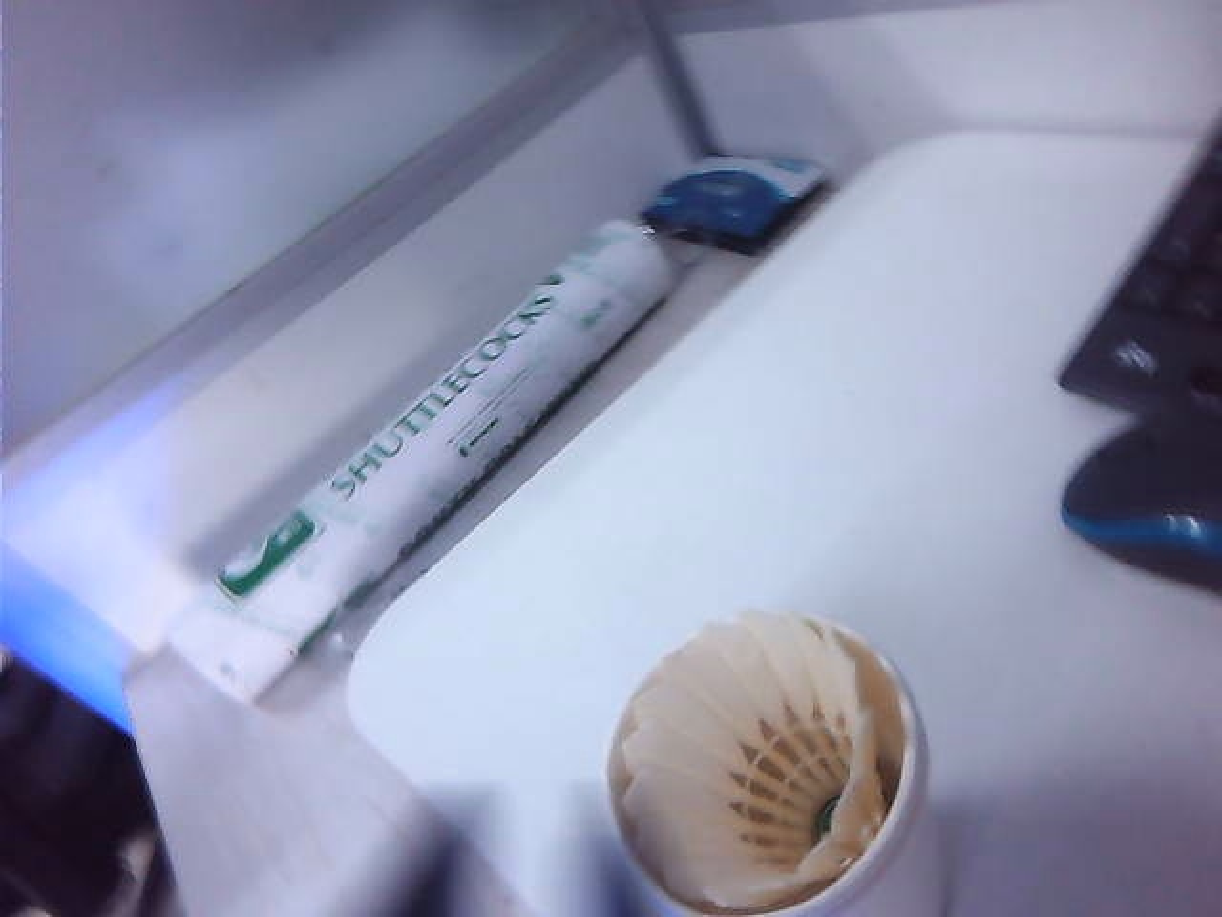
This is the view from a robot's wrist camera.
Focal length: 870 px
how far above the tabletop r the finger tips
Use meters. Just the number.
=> 0.188
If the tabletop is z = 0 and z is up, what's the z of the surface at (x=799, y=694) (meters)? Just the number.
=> 0.084
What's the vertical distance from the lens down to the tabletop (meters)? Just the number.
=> 0.268
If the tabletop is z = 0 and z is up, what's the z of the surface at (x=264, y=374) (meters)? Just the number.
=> 0.050
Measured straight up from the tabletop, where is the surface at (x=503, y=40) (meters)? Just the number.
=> 0.124
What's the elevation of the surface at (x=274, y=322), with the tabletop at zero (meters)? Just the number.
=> 0.073
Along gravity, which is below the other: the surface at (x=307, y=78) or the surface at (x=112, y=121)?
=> surface at (x=307, y=78)
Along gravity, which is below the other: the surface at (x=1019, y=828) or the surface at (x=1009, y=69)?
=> surface at (x=1019, y=828)
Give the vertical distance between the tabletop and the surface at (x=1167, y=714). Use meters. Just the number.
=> 0.000
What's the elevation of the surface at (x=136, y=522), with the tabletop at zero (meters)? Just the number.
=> 0.028
